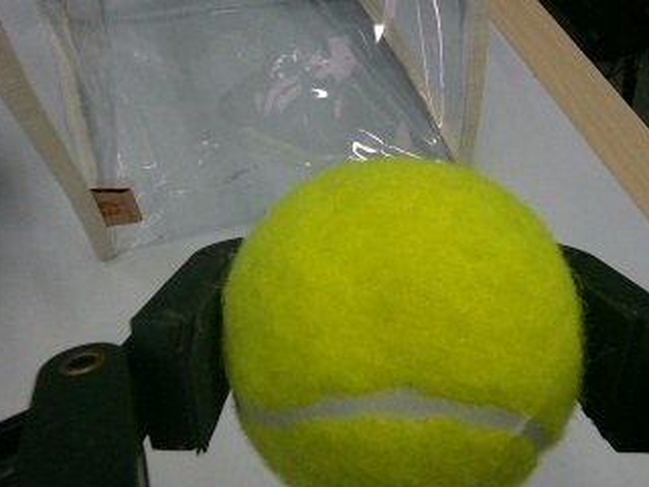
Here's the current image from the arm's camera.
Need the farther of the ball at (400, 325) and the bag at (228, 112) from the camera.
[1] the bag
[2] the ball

1

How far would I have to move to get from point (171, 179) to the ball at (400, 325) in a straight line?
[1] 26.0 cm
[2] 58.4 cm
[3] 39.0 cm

1

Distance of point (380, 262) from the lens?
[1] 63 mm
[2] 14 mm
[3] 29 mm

1

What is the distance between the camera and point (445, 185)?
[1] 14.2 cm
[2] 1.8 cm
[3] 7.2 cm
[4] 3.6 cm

3

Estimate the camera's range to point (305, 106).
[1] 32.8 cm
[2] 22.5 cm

1

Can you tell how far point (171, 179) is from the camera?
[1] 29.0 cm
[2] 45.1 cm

1

